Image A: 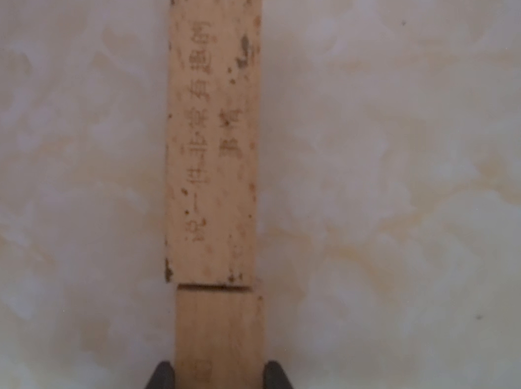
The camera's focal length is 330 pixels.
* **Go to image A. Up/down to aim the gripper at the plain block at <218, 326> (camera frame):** up
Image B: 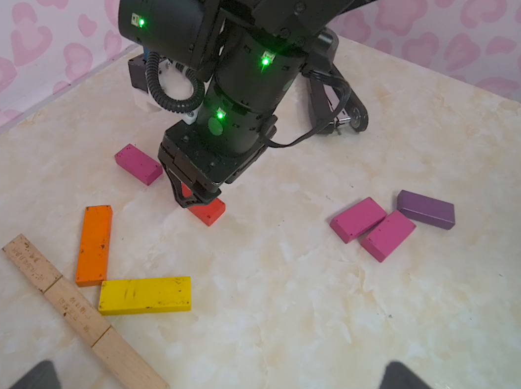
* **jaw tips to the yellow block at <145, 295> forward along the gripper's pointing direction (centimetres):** 19
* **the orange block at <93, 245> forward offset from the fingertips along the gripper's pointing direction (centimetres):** 24
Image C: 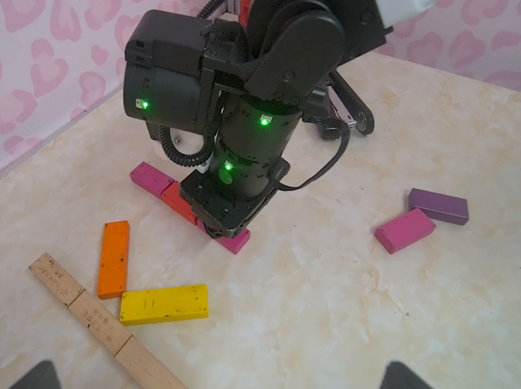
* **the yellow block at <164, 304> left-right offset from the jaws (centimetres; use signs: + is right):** -6
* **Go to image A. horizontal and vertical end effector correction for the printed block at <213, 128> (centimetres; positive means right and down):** [0, -6]
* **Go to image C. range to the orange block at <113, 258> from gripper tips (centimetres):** 31
